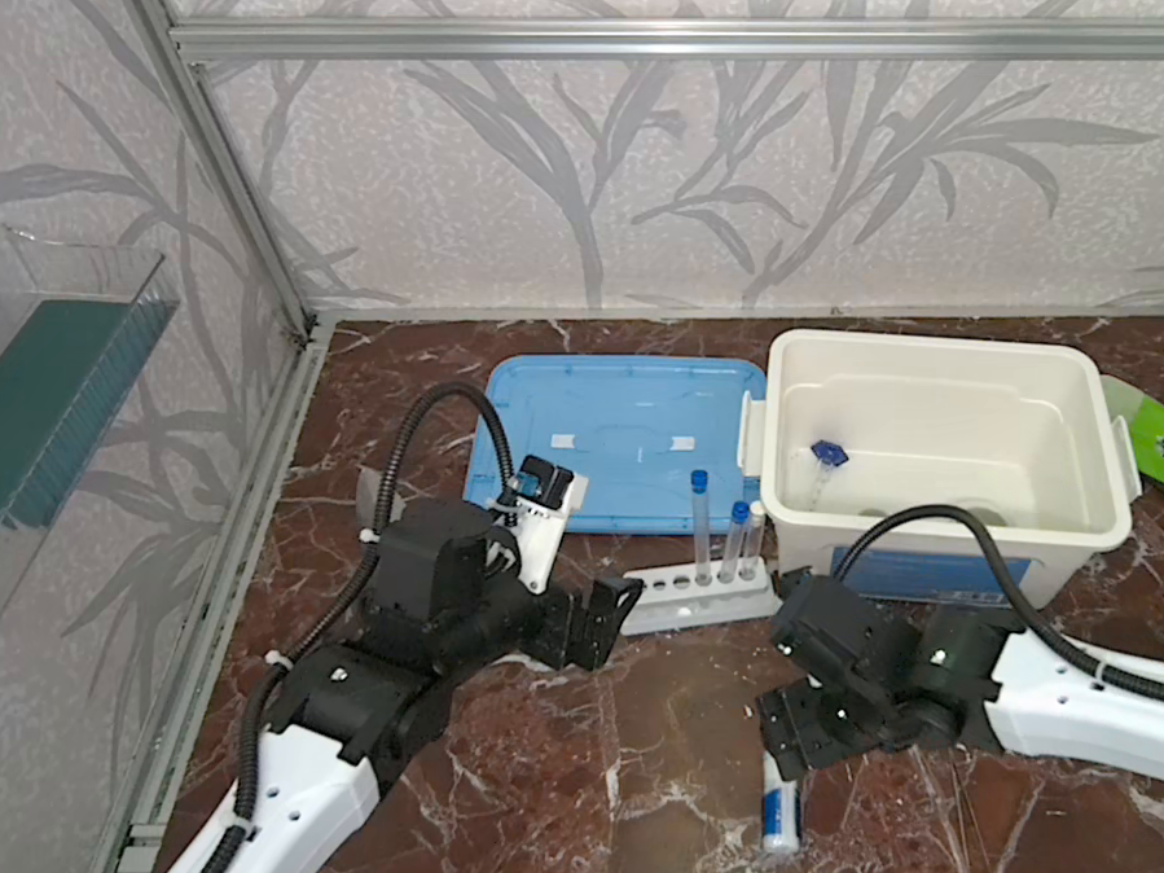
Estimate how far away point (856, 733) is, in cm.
69.2
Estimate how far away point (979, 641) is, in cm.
58.1
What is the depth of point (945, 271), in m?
1.253
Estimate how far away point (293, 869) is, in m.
0.492
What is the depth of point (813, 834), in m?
0.839
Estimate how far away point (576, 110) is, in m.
1.061
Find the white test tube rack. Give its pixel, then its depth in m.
(694, 595), 0.947 m
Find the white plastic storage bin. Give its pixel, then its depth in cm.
(848, 429), 108.7 cm
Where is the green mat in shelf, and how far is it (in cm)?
(53, 394), 67.2 cm
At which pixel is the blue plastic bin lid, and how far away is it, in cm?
(638, 430), 112.0 cm
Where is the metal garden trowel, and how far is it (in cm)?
(368, 478), 110.8 cm
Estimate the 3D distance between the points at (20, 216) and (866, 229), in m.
0.876
